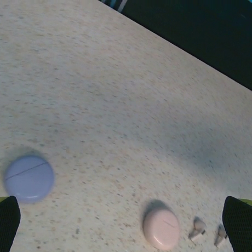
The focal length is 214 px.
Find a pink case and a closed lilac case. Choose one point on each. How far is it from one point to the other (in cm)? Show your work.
Pink case: pixel (161, 228), depth ≈ 25.8 cm
Closed lilac case: pixel (29, 178), depth ≈ 21.4 cm
Gap in the image plane ≈ 15.9 cm
Depth gap = 25.8 - 21.4 = 4.4 cm
Distance = √(gap in the image plane² + depth gap²) = √(15.9² + 4.4²) = 16.5 cm
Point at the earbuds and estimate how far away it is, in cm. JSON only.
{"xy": [197, 229], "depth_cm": 29.9}
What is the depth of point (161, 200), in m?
0.297
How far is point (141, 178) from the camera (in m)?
0.296
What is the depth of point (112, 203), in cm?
26.4
